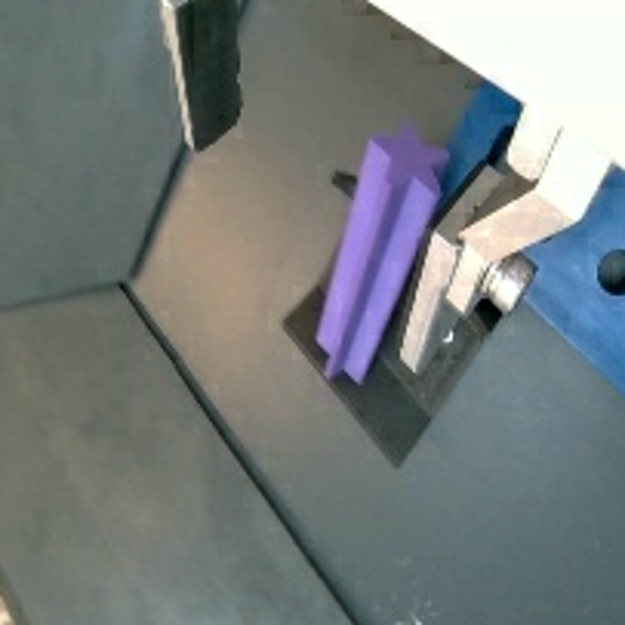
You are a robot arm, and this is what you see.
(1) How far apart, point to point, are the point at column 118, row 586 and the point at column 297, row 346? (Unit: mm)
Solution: My estimate is 219 mm.
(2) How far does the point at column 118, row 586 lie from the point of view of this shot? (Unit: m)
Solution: I'd say 0.40 m.
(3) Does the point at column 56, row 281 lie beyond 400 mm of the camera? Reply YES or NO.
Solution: YES
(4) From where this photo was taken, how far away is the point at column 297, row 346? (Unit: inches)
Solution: 15 in.
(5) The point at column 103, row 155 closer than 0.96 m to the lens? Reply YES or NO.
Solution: YES
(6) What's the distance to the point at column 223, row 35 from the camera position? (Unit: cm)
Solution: 14 cm.
